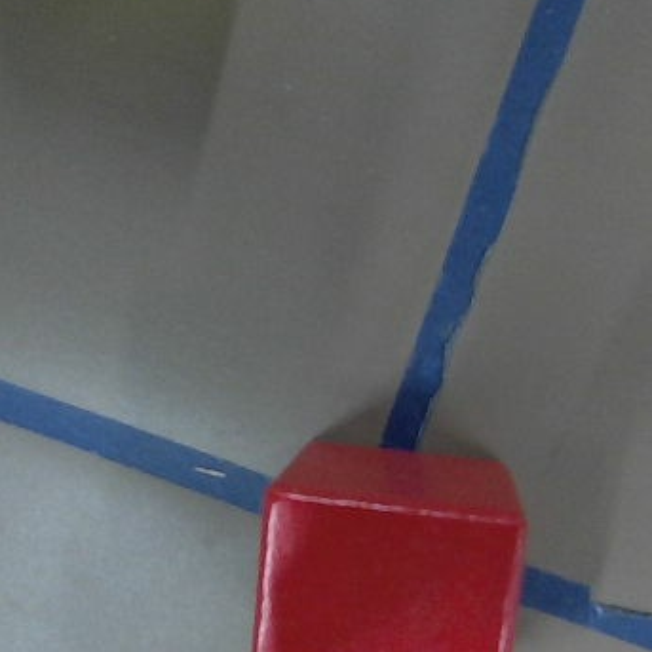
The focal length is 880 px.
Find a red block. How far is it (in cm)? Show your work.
Pixel: (390, 576)
Endpoints: (259, 586), (516, 614)
Span in the image = sqrt((516 - 259)^2 + (614 - 586)^2) = 259 px
Physical span ≈ 4.8 cm
Distance from the camera = focal length * physical span / span in the image = 880 * 4.8 / 259 = 16.3 cm
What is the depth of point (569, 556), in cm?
21.1
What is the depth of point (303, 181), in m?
0.204
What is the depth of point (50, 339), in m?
0.215
